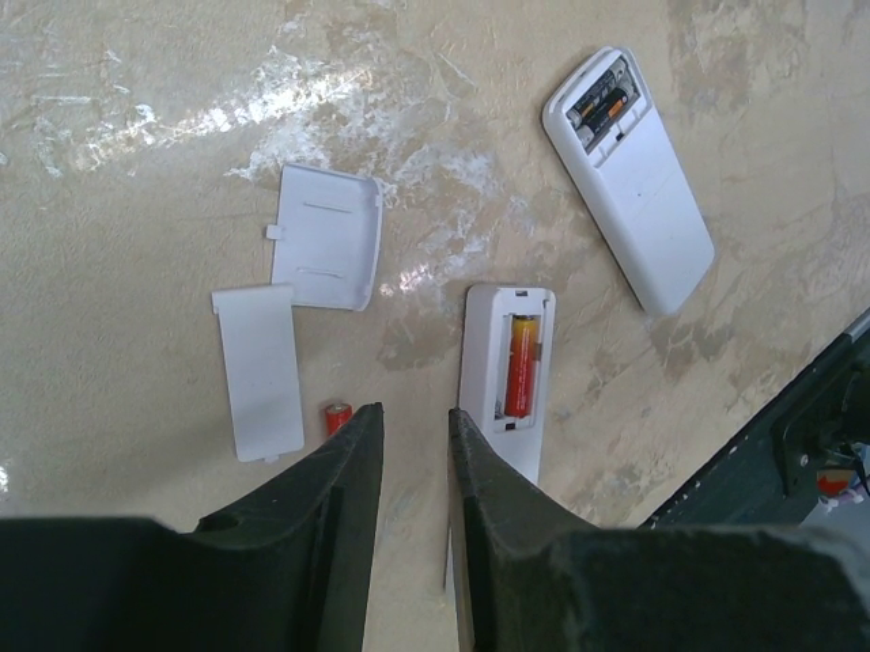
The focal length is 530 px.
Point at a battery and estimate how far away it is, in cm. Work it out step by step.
Position in the image: (524, 326)
Opposite edges: (517, 417), (526, 317)
Apparent span = √((526 − 517)² + (417 − 317)²) = 100 px
Actual span ≈ 4.3 cm
Distance from the camera = focal length × actual span ÷ apparent span = 530 × 4.3 ÷ 100 = 22.8 cm
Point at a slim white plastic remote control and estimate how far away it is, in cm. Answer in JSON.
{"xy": [602, 121], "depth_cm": 23.6}
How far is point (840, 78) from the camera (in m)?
0.37
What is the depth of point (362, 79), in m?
0.19
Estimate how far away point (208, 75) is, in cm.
16.3
